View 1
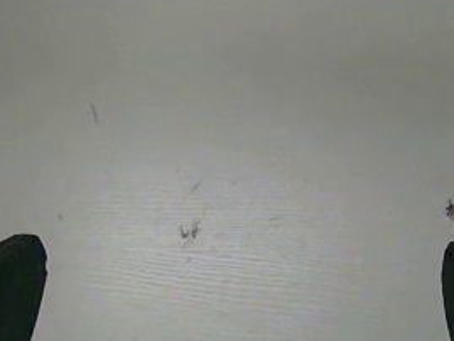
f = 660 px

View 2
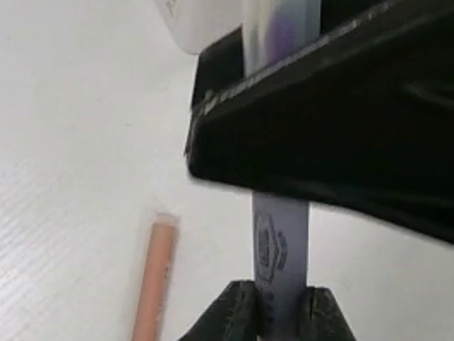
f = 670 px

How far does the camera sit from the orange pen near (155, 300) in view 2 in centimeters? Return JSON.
{"value_cm": 32.6}

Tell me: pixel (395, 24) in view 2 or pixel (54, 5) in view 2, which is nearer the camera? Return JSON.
{"value": "pixel (395, 24) in view 2"}

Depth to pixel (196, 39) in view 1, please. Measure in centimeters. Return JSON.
{"value_cm": 56.1}

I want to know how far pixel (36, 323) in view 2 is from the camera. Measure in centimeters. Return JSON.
{"value_cm": 31.9}

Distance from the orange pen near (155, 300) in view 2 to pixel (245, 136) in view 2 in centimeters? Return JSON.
{"value_cm": 23.6}

